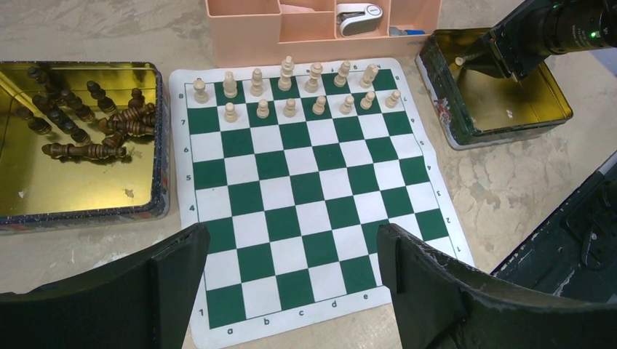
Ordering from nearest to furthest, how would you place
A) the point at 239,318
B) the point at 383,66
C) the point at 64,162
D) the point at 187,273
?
the point at 187,273
the point at 239,318
the point at 64,162
the point at 383,66

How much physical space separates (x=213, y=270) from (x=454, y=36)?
1.510 feet

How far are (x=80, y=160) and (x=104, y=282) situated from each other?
1.131ft

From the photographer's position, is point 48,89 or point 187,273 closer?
point 187,273

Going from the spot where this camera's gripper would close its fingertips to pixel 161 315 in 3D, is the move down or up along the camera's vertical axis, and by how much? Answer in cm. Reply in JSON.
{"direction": "down", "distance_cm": 2.0}

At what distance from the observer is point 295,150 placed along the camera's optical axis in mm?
397

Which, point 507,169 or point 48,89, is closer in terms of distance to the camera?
point 48,89

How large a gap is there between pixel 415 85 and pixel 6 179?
1.697ft

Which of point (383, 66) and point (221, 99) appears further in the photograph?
point (383, 66)

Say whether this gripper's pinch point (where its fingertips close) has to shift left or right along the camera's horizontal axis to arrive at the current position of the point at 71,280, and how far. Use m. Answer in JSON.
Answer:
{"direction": "left", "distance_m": 0.052}

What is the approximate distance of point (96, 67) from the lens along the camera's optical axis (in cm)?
33.9

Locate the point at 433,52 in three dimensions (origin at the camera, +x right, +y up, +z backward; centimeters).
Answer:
(17.1, 17.8, -44.3)

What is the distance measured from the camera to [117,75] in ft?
1.167

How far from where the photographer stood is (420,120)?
17.63 inches

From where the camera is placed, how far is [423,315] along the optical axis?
96 mm

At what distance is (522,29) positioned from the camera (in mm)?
379

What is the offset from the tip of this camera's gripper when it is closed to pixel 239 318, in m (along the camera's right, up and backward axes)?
(-0.068, -0.120, -0.172)

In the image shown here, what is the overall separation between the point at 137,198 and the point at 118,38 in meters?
0.230

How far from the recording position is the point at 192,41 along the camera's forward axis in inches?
16.95

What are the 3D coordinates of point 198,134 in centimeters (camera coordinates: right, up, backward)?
(-14.0, 5.2, -38.2)

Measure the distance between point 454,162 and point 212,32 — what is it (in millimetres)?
355

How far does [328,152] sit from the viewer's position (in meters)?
0.404

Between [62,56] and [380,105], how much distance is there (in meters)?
0.418

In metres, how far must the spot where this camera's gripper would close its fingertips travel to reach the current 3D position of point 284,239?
0.214

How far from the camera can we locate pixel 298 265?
1.144 feet

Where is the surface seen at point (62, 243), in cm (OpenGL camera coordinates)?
(-25.7, -6.8, -31.6)

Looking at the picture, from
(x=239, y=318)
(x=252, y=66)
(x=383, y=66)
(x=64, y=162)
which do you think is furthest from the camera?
(x=383, y=66)
